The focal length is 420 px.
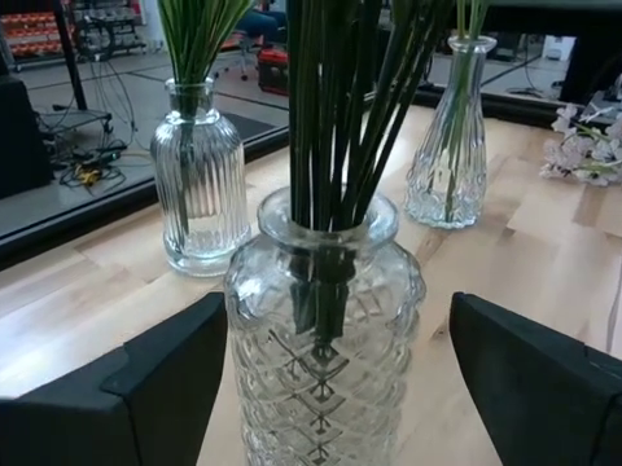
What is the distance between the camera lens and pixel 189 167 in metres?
0.27

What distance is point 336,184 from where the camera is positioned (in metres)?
0.09

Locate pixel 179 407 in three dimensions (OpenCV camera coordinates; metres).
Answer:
(-0.024, 0.031, 0.074)

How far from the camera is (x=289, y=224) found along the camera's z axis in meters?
0.09

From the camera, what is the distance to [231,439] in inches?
7.58

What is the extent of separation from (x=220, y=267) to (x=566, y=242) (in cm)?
27.7

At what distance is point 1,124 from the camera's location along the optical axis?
2.07 meters

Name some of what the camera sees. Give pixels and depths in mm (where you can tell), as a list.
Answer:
- ribbed vase (196, 194): 277 mm
- cut-glass vase (325, 350)

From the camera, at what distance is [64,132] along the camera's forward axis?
286.9cm

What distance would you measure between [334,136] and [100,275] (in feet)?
0.89

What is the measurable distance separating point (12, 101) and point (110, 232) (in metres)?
2.28

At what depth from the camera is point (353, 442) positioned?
0.381 feet

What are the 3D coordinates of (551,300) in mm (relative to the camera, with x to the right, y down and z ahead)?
(160, 45, 281)

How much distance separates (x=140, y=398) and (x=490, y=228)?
349mm

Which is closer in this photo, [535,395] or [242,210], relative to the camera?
[535,395]

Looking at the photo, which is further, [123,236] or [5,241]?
[123,236]

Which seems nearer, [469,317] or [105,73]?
[469,317]

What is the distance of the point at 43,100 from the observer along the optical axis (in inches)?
130.29
